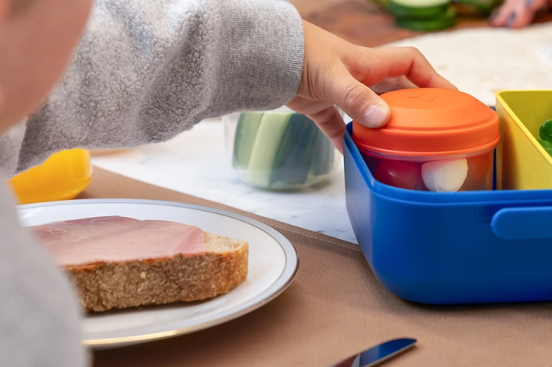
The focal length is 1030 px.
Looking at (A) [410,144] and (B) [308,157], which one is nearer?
(A) [410,144]

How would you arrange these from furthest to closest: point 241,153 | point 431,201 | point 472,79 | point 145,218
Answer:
point 472,79, point 241,153, point 145,218, point 431,201

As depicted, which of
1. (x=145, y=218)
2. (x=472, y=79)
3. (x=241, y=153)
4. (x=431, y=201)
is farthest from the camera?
(x=472, y=79)

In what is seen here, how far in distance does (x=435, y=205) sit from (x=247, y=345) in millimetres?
147

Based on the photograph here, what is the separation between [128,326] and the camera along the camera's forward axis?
0.63 m

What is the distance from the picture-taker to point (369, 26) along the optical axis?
150cm

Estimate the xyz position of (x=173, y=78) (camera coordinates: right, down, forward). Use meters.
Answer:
(-0.08, -0.08, 0.79)

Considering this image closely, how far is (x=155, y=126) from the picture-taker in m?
0.81

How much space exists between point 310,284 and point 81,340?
1.00 ft

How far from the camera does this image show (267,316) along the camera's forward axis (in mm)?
679

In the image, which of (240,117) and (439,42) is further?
(439,42)

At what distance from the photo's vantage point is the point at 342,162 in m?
0.98

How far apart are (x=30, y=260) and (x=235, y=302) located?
242 millimetres

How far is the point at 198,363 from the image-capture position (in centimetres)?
63

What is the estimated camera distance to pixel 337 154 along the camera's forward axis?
3.15 ft

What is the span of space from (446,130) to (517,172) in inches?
3.4

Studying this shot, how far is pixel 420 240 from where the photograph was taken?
0.66 metres

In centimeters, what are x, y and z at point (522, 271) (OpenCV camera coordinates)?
(16, 6, 67)

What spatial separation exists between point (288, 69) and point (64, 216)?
20 centimetres

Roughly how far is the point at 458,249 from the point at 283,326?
12 centimetres

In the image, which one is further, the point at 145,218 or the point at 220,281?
the point at 145,218

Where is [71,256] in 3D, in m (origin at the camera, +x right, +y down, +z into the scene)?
(-0.13, 0.05, 0.66)

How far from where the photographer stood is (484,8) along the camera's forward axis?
59.7 inches
